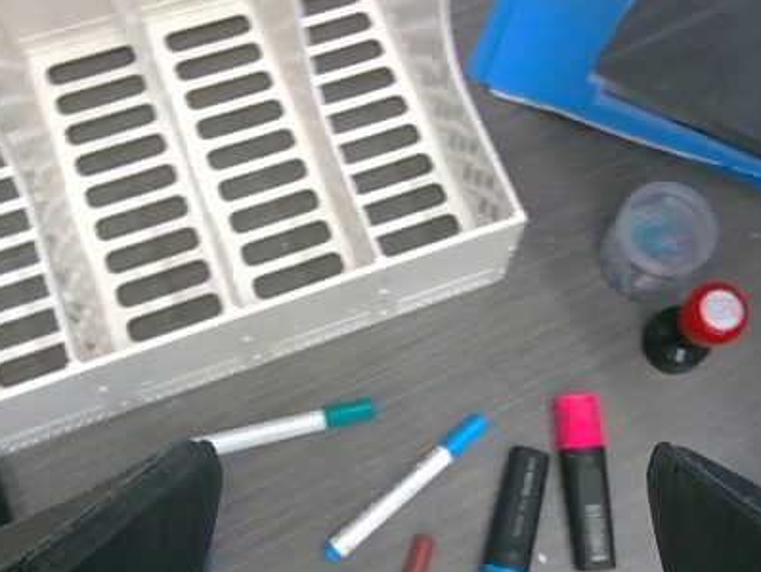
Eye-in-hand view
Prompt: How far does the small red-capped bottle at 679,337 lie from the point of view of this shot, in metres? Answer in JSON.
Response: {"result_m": 0.456}

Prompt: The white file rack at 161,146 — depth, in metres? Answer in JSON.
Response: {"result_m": 0.490}

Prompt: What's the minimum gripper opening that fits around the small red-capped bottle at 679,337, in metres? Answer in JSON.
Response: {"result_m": 0.028}

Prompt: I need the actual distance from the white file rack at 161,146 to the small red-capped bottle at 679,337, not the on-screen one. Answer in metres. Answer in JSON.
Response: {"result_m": 0.354}

